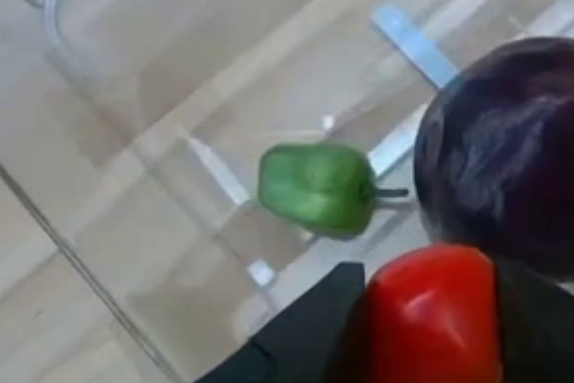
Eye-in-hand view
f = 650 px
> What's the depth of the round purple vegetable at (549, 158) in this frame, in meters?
0.158 meters
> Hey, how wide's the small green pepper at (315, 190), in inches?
1.5 inches
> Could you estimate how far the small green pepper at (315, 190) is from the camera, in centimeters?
19.2 centimeters
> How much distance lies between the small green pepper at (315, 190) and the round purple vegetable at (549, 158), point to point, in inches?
2.7 inches
